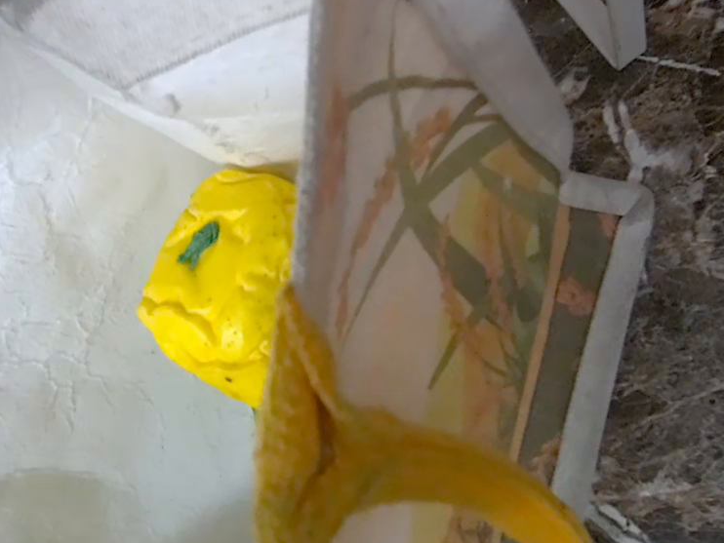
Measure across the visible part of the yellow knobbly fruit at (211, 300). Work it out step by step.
Actual size ≈ 5.6 cm
Edge pixels: (195, 375), (241, 168)
Size in the image = sqrt((241 - 195)^2 + (375 - 168)^2) = 212 px
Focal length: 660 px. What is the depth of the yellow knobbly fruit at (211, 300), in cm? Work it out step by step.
Distance = focal length * actual size / size in the image = 660 * 5.6 / 212 = 17.4 cm
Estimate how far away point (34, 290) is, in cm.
22.3
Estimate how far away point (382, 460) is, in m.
0.091
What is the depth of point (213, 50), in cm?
13.2
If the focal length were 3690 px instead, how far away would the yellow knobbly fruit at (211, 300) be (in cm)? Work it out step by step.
Distance = focal length * actual size / size in the image = 3690 * 5.6 / 212 = 97.5 cm
